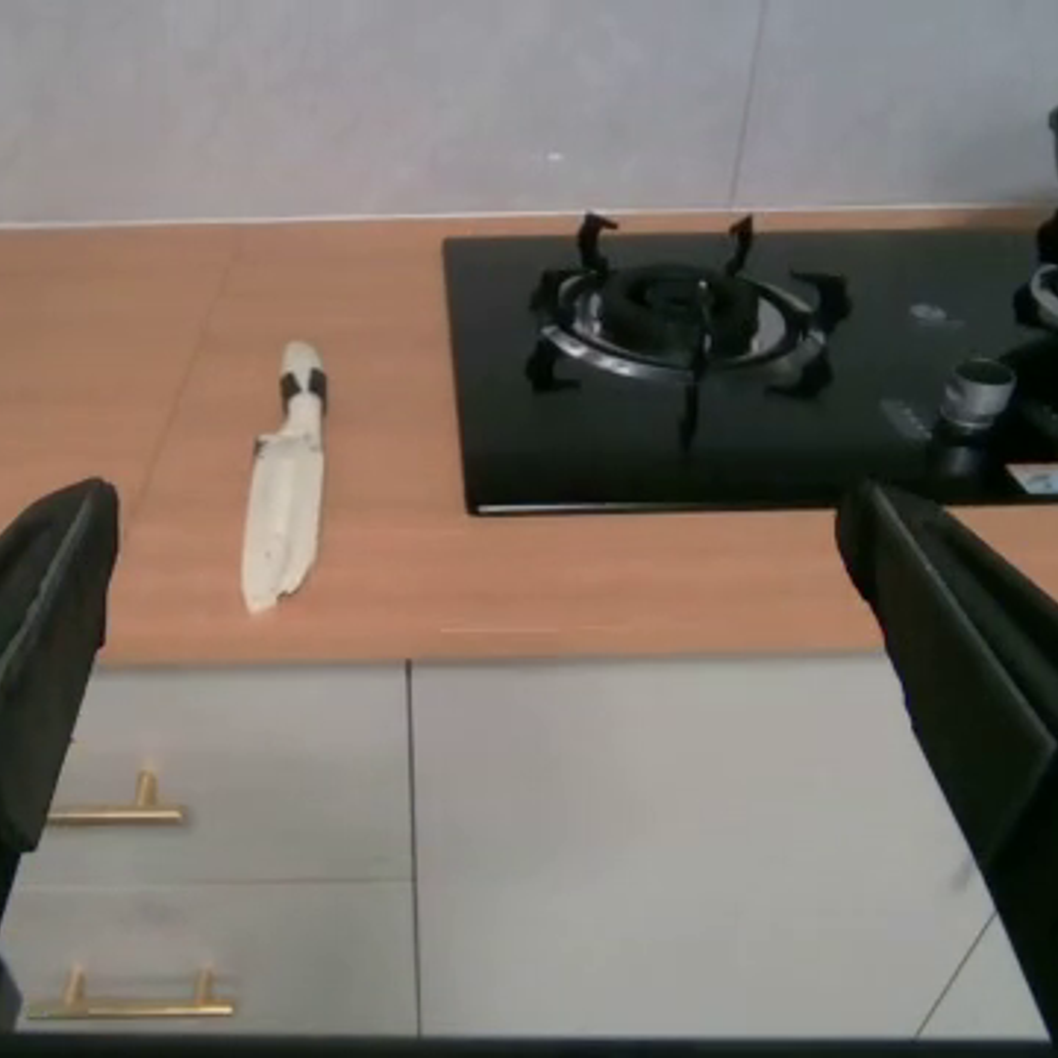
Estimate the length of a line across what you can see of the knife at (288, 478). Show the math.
Actual size ≈ 4.5 cm
Opposite edges: (250, 474), (323, 482)
Apparent size = √((323 - 250)² + (482 - 474)²) = 73 px
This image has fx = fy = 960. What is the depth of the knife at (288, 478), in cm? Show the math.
Distance from the camera = focal length × actual size / apparent size = 960 × 4.5 / 73 = 59.2 cm
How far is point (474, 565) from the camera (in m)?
0.51
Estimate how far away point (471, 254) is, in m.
0.84
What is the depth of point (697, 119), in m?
0.88
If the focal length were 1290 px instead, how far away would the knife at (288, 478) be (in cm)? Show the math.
Distance from the camera = focal length × actual size / apparent size = 1290 × 4.5 / 73 = 79.5 cm
